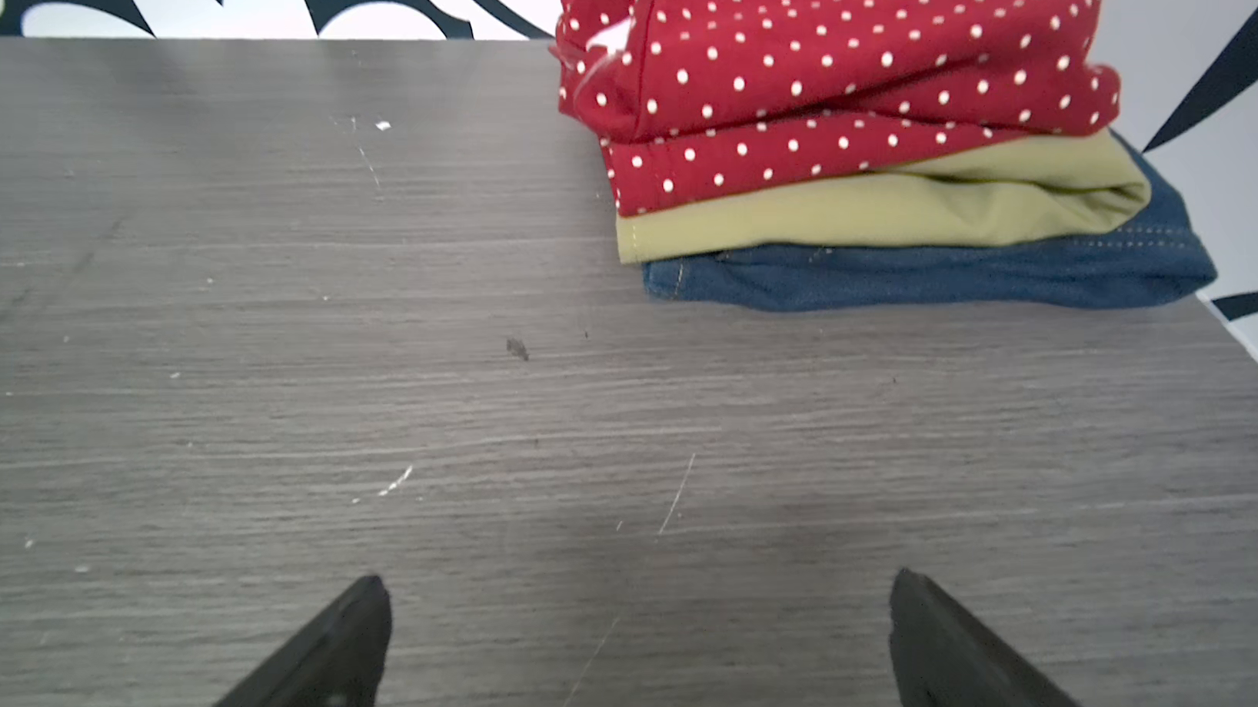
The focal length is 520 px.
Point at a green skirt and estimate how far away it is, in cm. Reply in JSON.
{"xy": [882, 209], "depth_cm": 18.7}
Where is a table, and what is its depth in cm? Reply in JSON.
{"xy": [341, 333], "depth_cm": 20.9}
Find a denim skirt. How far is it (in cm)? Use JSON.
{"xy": [940, 278], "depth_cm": 21.0}
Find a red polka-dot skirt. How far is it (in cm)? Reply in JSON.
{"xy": [836, 21], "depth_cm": 17.5}
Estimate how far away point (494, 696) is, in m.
0.135
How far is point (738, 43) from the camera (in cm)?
17.0
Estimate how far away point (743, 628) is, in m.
0.146
